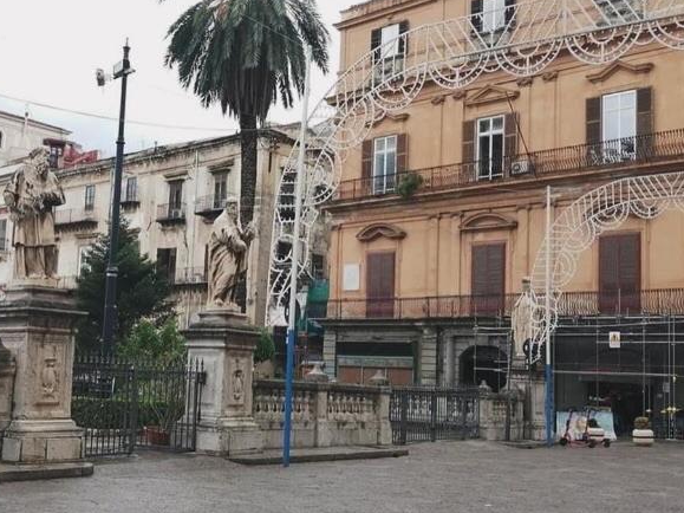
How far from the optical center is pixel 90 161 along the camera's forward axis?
50133 mm

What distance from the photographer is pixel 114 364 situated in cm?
1305

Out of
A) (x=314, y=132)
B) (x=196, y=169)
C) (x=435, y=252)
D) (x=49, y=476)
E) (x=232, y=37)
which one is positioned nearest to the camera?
(x=49, y=476)

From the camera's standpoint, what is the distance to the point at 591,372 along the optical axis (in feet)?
93.2

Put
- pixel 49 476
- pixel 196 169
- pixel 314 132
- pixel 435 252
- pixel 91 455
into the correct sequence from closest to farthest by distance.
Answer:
pixel 49 476 → pixel 91 455 → pixel 314 132 → pixel 435 252 → pixel 196 169

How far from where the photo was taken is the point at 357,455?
1592 cm

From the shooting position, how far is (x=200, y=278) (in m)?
41.2

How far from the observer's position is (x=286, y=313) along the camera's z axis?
2070 centimetres

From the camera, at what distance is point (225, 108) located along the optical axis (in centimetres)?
2878

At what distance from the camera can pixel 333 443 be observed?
16.9m

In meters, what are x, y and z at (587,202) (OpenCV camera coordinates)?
(7.61, -1.67, 29.82)

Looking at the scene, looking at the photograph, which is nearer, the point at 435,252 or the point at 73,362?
the point at 73,362

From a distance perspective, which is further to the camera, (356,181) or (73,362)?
(356,181)

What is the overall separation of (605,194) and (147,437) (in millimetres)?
19021

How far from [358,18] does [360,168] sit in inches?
240

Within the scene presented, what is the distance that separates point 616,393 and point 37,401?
23.4 m

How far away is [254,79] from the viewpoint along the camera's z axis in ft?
91.7

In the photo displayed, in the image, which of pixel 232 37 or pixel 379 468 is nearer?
pixel 379 468

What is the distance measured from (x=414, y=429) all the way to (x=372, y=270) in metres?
14.4

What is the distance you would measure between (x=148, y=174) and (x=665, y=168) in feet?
81.1

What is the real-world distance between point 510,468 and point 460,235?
1916 cm

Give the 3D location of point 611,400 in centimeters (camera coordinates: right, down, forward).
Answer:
(856, 459, 3061)

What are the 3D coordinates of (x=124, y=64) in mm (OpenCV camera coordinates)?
(-4932, -4367, 20776)
